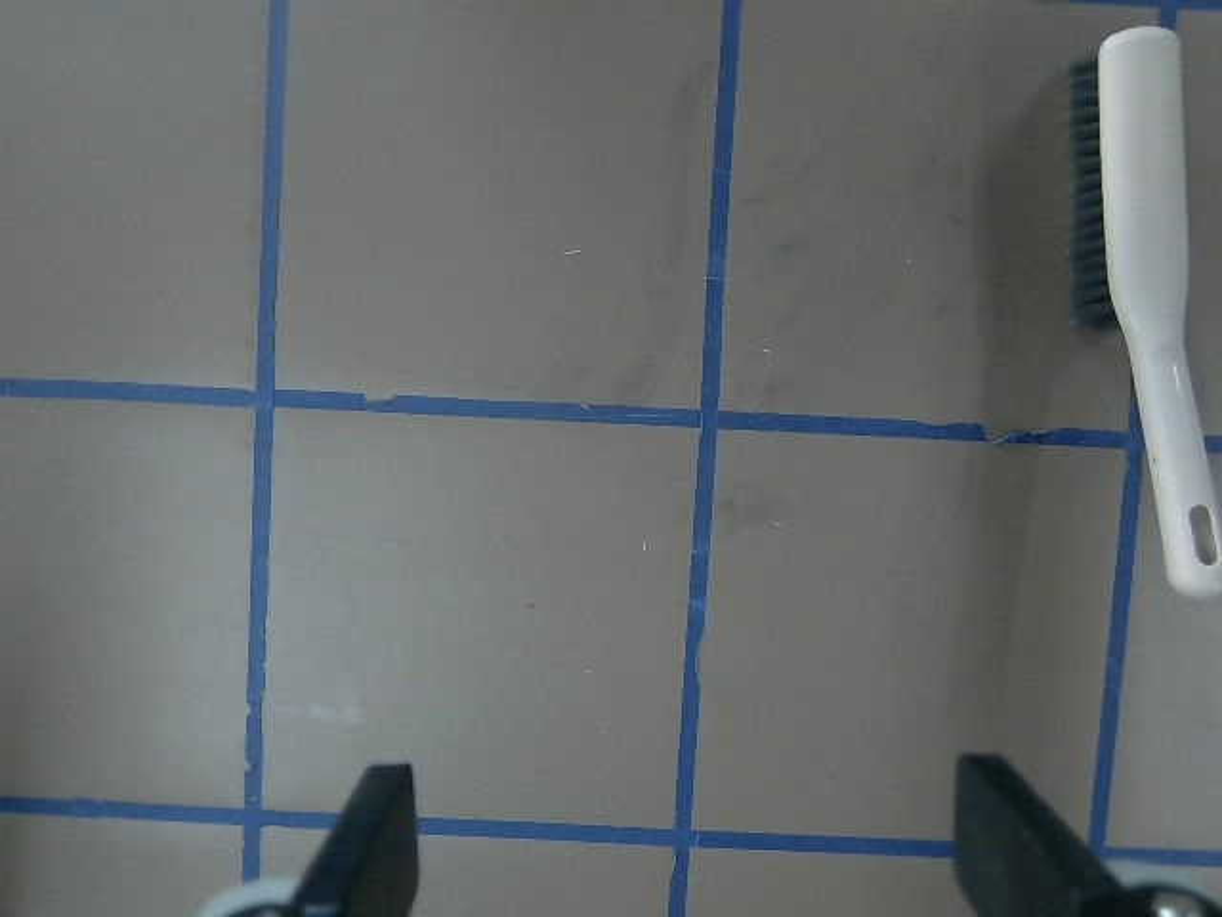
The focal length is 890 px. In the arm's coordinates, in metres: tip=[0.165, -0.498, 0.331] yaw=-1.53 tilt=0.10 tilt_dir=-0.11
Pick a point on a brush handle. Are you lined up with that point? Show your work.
Brush handle: at (1180, 478)
Going straight down, the gripper lands at: (634, 564)
Offset right in the picture ≈ 0.257 m
Offset up in the picture ≈ 0.043 m
Picture right, in the arm's axes = (cos(yaw), sin(yaw)) = (cos(-1.53), sin(-1.53)) = (0.041, -0.999)
Picture up, in the arm's axes = (-sin(yaw), cos(yaw)) = (0.999, 0.041)
Move = offset right × picture right + offset up × picture up = 0.257 × (0.041, -0.999) + 0.043 × (0.999, 0.041) = (0.053, -0.255) m
Target = tip + move = (0.165, -0.498) + (0.053, -0.255) = (0.218, -0.753) m
Distance to move = √(0.053² + (-0.255)²) = 0.260 m
Lined up (within 0.02 m)? 0.260 ≥ 0.02, so no
